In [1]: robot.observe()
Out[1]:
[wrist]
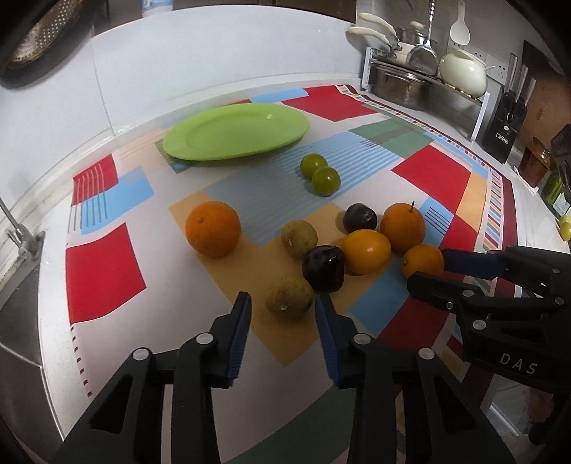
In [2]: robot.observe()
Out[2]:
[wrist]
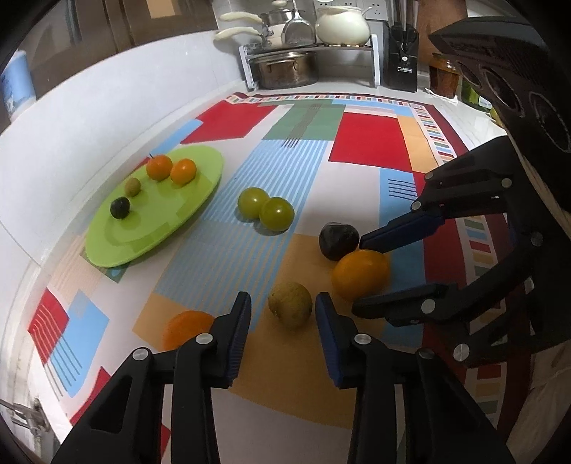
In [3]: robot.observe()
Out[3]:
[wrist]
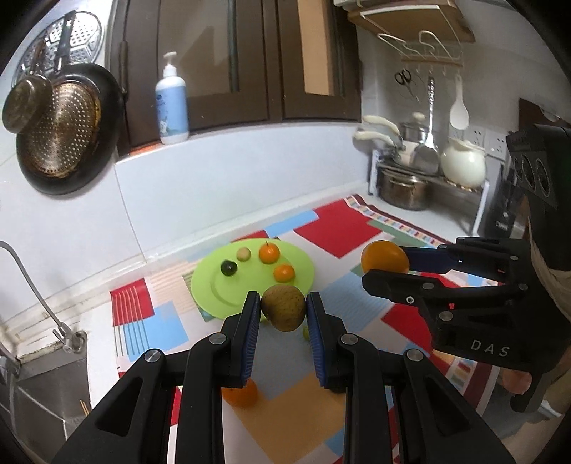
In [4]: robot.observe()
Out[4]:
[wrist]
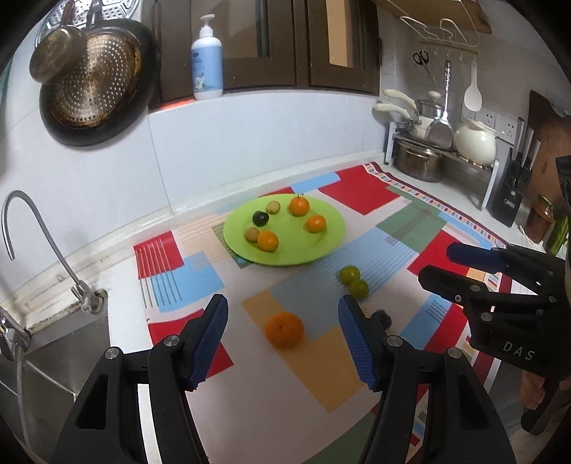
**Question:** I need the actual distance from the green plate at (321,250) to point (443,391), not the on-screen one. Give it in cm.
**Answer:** 29.6 cm.

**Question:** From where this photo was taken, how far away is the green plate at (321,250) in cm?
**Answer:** 34.0 cm.

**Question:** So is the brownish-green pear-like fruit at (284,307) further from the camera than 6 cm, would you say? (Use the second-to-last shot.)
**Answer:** Yes.

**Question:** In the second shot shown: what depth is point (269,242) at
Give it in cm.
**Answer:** 17.6 cm.

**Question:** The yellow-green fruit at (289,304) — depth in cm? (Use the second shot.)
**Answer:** 11.7 cm.

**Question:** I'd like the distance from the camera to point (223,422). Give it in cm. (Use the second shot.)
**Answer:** 9.5 cm.

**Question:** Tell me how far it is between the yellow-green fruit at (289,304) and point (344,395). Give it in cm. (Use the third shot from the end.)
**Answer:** 6.4 cm.

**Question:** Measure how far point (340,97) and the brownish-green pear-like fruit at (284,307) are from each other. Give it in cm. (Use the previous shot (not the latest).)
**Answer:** 71.6 cm.

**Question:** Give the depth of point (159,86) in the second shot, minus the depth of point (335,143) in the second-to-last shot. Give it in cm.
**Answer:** -25.3 cm.

